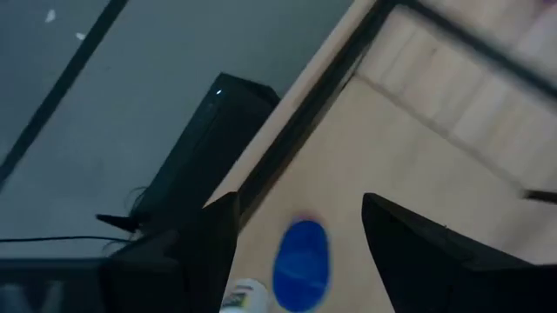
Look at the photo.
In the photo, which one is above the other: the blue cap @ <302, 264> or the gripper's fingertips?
the gripper's fingertips
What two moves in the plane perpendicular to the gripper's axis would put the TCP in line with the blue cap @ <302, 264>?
right by 0.2 in; down by 2.9 in
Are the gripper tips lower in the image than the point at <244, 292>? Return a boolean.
false
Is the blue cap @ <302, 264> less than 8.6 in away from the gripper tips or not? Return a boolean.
true
